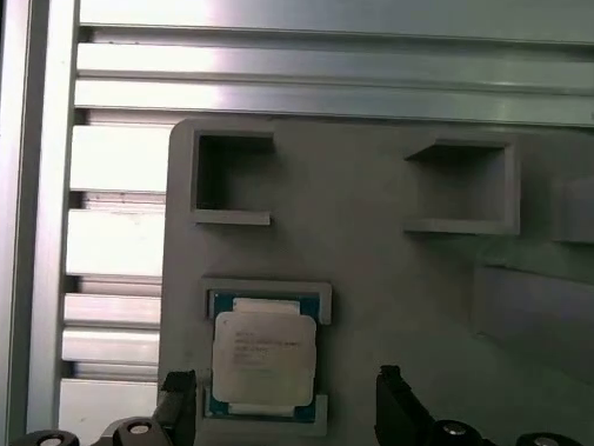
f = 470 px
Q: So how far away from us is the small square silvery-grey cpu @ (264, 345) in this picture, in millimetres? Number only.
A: 196
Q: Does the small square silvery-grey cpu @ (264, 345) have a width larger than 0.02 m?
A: yes
